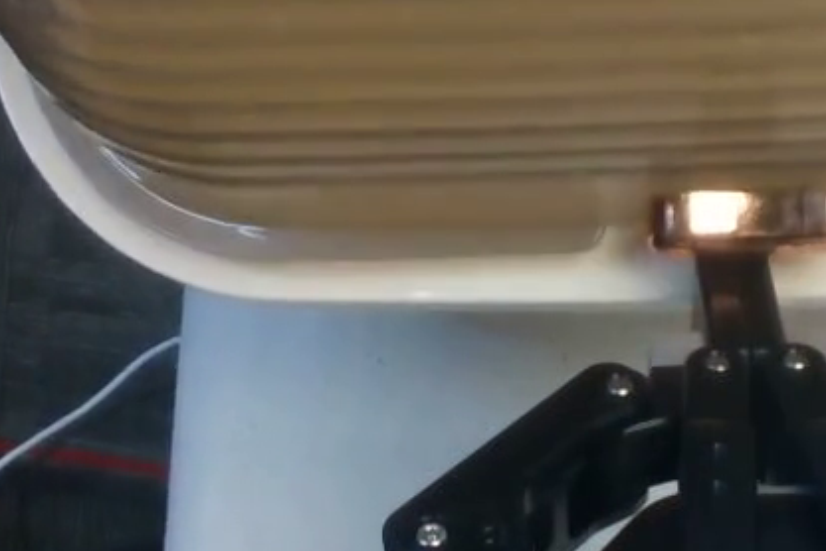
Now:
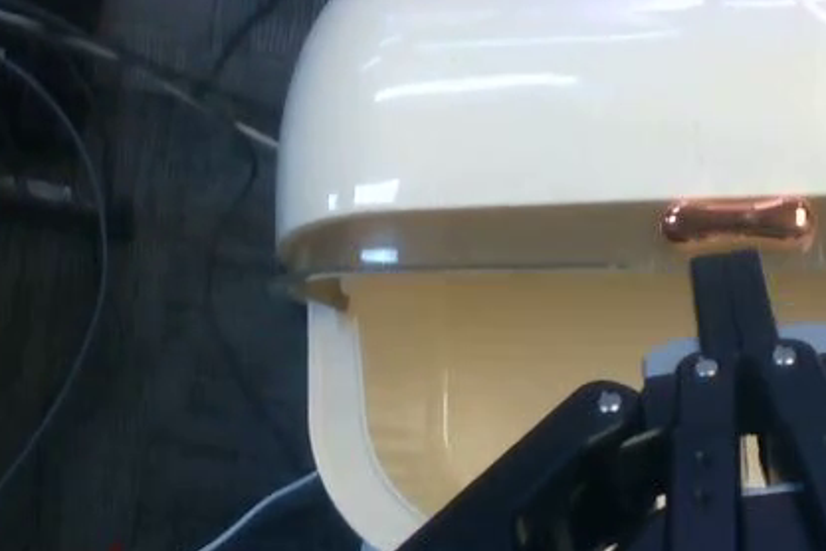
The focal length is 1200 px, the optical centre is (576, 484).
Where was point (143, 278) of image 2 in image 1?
out of view
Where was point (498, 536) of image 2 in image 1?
moved
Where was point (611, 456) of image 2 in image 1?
moved
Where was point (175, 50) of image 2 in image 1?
out of view
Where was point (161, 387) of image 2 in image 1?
[20, 229]
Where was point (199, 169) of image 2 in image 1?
out of view
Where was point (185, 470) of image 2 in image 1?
[55, 328]
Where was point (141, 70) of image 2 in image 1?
out of view
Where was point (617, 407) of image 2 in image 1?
moved
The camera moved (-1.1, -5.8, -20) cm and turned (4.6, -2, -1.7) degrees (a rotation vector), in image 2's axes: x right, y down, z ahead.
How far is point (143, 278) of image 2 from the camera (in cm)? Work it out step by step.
In image 1: out of view, so can't triangulate
Estimated depth ≈ 149.4 cm
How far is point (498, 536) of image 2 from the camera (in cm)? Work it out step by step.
In image 1: it moved, so can't triangulate
Estimated depth ≈ 16.8 cm
